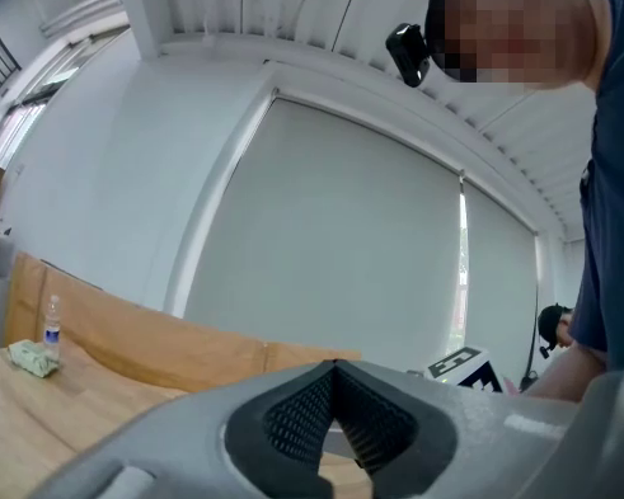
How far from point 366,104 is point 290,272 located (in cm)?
139.2

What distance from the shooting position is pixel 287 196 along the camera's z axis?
112.0 cm

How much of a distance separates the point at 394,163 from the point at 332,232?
81.9cm

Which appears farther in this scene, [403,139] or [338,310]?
[403,139]

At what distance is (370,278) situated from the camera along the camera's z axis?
1.082m

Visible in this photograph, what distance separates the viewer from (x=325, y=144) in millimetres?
1274

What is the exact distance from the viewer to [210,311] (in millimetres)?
886

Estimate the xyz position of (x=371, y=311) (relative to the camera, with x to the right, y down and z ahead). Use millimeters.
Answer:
(342, 361, 1033)

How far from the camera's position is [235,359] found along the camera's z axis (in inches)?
26.38

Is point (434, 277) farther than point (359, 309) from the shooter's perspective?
Yes

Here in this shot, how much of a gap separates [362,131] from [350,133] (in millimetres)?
130

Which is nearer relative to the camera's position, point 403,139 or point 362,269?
point 362,269

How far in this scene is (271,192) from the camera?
1.109 meters

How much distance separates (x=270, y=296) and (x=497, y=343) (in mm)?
2015

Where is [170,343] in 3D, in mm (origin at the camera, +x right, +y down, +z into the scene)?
(-578, 358, 641)

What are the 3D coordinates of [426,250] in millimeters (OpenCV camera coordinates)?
(806, -3, 1211)

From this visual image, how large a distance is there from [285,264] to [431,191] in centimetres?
129.8

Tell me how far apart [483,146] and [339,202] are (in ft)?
5.449

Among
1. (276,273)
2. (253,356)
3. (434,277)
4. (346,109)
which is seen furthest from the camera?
(346,109)

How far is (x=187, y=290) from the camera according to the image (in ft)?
2.876

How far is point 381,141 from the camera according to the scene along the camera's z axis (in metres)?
1.395

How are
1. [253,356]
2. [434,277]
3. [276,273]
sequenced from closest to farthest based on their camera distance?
1. [253,356]
2. [276,273]
3. [434,277]

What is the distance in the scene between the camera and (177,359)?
0.626 metres
